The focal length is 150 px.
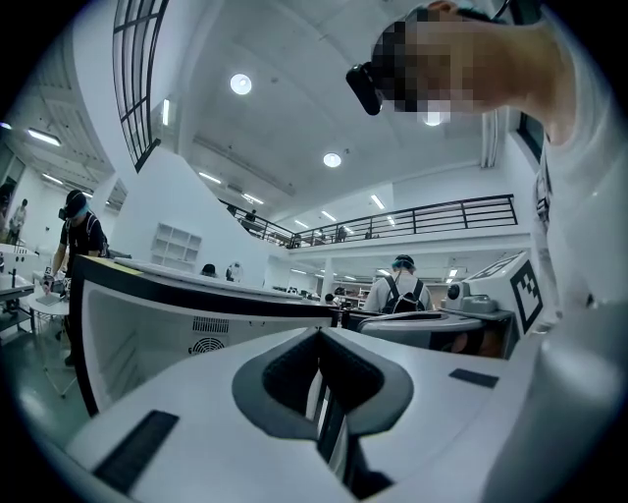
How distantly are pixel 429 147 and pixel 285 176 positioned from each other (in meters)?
5.716

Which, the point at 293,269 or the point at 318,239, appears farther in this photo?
the point at 293,269

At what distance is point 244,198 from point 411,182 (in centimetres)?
816.7

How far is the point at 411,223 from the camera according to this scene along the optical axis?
366.0 cm

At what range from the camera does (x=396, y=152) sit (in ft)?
13.598

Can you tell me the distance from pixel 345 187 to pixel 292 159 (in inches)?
94.66

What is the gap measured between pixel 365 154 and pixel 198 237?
223.34 inches

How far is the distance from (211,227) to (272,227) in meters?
3.526

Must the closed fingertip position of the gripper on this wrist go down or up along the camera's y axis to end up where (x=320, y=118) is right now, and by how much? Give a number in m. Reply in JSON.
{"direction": "up", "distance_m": 4.194}

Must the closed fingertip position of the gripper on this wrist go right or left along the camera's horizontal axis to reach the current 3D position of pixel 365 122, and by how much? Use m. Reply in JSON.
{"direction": "right", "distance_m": 1.415}

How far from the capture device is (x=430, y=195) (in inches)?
138.22

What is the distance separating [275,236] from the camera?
6.402 meters

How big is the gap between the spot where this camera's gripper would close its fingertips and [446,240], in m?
3.946

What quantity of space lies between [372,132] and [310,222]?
5.825 meters

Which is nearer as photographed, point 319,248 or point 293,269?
point 319,248

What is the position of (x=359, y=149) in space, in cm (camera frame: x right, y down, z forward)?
(143.3, -359.8, 441.8)

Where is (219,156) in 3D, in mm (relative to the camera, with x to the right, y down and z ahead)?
(-4383, -4346, 5217)

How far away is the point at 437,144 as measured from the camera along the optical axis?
10.880 feet

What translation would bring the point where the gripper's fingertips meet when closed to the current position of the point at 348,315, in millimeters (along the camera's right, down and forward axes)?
(49, 60, 149)

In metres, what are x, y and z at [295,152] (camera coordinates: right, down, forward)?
(-0.833, -3.838, 4.964)

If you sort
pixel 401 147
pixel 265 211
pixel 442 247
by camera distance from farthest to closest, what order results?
pixel 265 211, pixel 401 147, pixel 442 247

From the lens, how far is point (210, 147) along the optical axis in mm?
4656

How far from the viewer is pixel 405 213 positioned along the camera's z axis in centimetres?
390.7

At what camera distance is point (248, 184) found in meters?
6.888

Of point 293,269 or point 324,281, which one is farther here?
point 293,269

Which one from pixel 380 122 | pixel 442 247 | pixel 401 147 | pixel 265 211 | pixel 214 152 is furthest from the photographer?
pixel 265 211

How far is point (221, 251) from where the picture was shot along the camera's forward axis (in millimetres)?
3352
